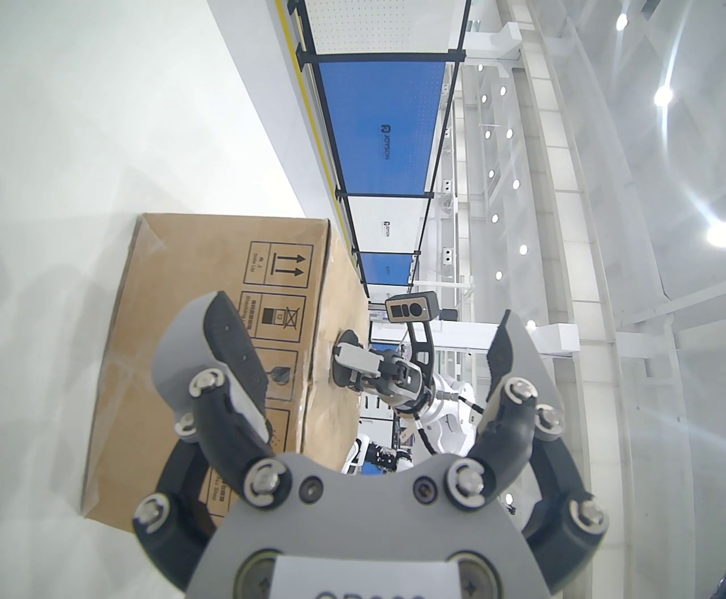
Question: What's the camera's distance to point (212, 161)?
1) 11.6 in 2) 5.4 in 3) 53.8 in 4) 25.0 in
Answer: 1

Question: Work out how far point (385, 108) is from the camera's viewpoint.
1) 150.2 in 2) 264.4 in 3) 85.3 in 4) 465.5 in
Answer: 3

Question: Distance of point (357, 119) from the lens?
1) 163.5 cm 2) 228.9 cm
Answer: 2

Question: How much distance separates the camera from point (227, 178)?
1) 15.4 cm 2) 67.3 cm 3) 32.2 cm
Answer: 3

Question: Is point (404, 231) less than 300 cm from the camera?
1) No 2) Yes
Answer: 1

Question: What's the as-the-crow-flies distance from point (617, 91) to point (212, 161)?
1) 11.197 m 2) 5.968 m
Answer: 2

